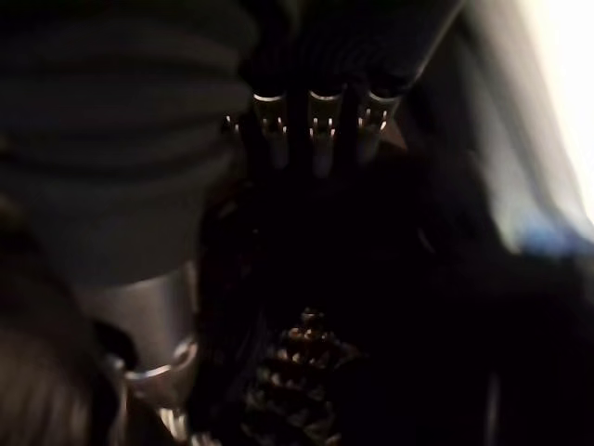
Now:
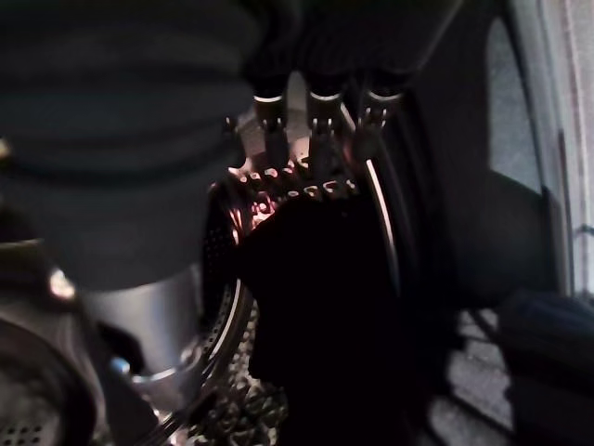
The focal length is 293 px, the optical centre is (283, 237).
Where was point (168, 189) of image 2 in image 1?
on the gripper
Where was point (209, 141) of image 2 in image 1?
on the gripper
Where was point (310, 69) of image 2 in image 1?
on the gripper
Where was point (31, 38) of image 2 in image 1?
on the gripper
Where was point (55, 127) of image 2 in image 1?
on the gripper
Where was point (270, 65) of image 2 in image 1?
on the gripper
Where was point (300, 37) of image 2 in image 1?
on the gripper
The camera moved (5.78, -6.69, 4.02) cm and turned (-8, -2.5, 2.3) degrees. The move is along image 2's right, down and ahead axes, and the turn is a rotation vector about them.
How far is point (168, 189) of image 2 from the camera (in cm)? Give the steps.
Match in image 1: it moves with the camera, so can't triangulate
Depth ~ 6.2 cm
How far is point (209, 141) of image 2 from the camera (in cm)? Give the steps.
Match in image 1: it moves with the camera, so can't triangulate
Depth ~ 6.4 cm
